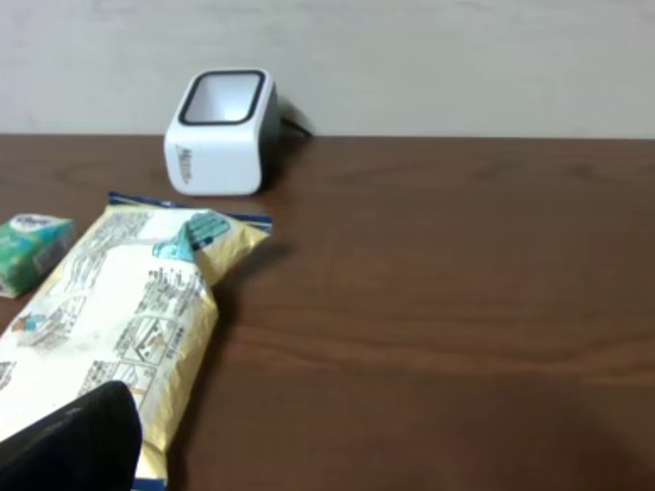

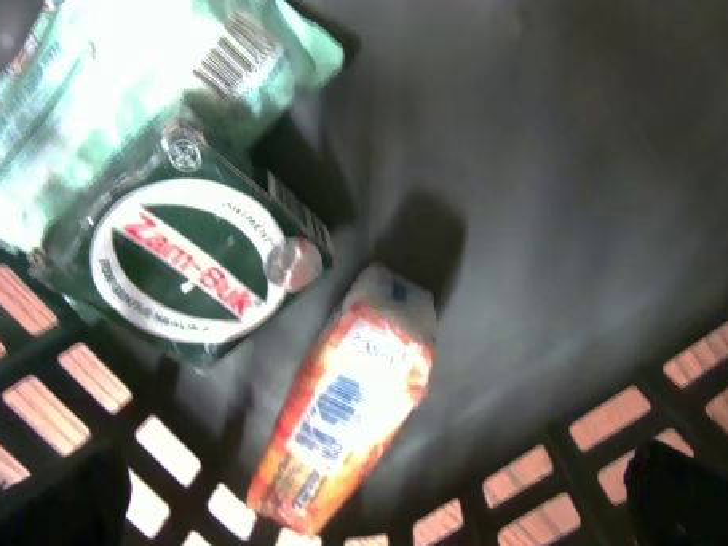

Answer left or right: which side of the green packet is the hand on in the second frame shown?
right

